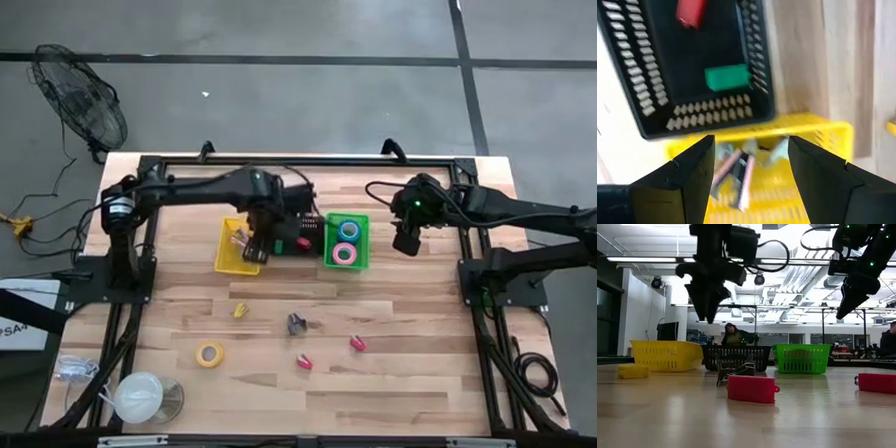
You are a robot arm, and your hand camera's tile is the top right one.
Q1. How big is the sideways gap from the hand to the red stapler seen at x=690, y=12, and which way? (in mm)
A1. Left: 47 mm.

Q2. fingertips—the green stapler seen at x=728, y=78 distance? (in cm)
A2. 8.6 cm.

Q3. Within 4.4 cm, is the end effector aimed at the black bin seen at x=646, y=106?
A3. No.

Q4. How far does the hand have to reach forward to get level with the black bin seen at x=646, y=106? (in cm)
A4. 6.4 cm.

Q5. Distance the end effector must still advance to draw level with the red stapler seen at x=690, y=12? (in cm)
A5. 8.5 cm.

